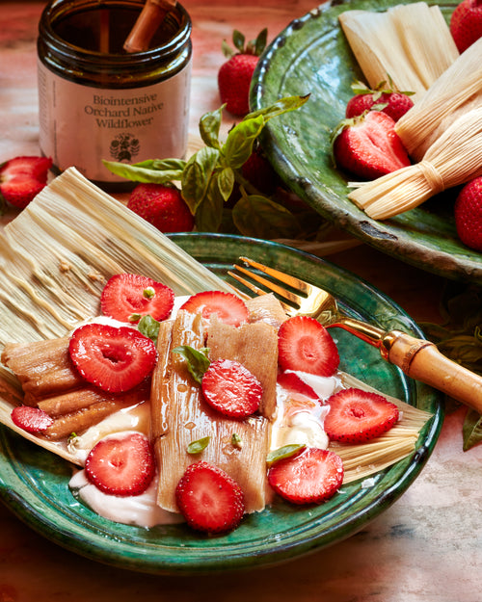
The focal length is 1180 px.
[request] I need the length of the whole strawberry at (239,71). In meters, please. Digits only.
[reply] 0.054
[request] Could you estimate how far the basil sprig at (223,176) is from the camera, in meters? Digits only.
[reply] 0.575
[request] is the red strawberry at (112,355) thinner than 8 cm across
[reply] Yes
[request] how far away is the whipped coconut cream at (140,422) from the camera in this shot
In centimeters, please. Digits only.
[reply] 47.0
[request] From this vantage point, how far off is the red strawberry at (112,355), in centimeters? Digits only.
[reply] 47.9
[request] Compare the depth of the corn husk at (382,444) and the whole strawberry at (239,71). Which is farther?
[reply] whole strawberry
